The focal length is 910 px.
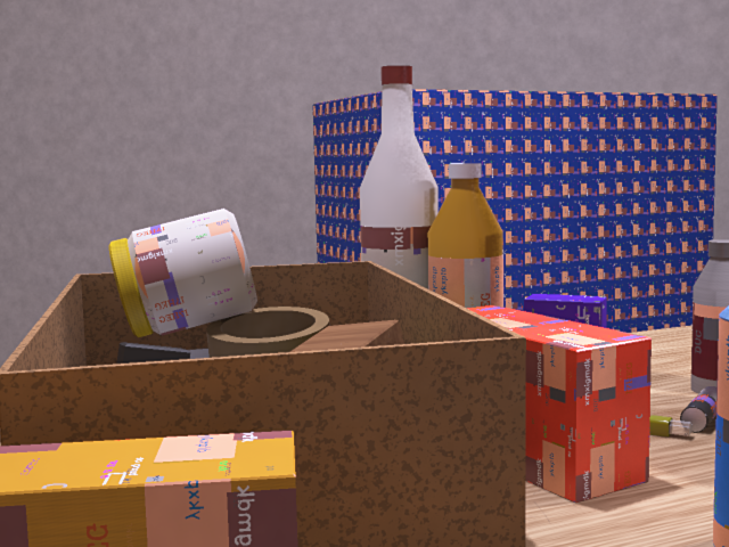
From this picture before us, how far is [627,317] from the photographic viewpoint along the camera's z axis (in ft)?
7.137

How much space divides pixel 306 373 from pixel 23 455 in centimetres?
13.6

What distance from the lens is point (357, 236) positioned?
6.979ft

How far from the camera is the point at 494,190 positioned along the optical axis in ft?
6.560

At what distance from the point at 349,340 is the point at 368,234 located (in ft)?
1.145

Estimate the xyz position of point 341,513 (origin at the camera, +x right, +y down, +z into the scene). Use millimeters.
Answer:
(-12, 123, 466)

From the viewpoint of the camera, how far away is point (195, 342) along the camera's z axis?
81.6 cm

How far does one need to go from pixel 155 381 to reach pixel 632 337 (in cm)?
30.8

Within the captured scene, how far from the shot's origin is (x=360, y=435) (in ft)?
1.520

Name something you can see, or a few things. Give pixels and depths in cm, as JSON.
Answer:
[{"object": "battery", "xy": [701, 409], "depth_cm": 68.7}, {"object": "jar", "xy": [182, 274], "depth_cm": 69.8}]

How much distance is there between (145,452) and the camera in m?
0.382

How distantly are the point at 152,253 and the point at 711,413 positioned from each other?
0.450 m

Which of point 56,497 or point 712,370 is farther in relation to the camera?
point 712,370

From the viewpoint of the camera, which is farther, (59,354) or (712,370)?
(712,370)

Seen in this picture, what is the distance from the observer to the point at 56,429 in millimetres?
431

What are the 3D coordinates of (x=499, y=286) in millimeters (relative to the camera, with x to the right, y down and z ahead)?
(124, 12, 826)

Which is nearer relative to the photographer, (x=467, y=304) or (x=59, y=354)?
(x=59, y=354)

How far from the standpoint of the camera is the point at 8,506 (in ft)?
1.119
